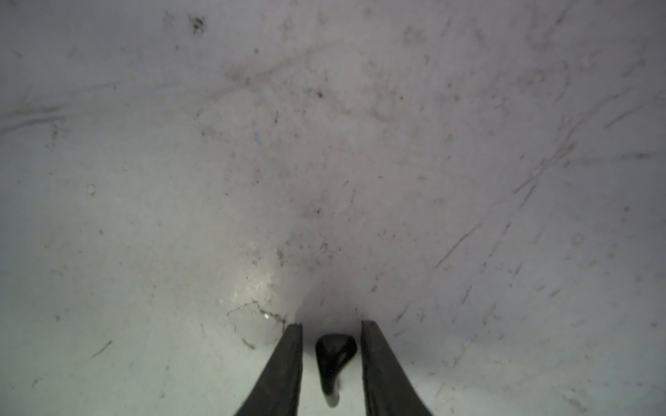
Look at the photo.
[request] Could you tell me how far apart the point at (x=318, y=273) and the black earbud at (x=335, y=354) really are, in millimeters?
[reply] It comes to 31 mm.
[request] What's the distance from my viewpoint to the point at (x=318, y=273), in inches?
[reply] Around 3.7 in.
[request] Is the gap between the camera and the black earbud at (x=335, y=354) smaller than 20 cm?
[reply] yes
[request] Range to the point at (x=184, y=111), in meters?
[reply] Somewhere near 0.085 m.
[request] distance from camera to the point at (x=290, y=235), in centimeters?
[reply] I'd estimate 9.2 cm.
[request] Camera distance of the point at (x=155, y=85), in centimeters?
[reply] The camera is 8.4 cm from the point at (x=155, y=85).
